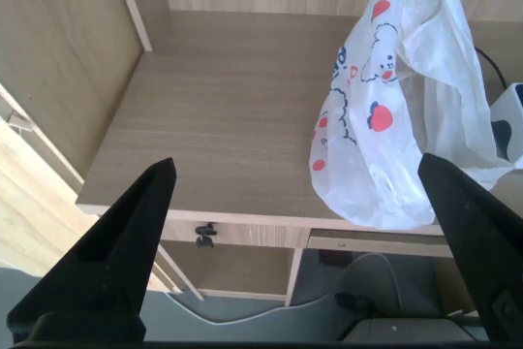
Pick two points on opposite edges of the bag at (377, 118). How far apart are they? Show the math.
Actual size ~ 24.5 cm
Edge pixels: (312, 140), (483, 85)
Size in pixels = sqrt((483 - 312)**2 + (140 - 85)**2) = 180 px
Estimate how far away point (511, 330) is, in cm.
7.9
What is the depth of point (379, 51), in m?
0.335
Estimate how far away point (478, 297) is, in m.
0.091
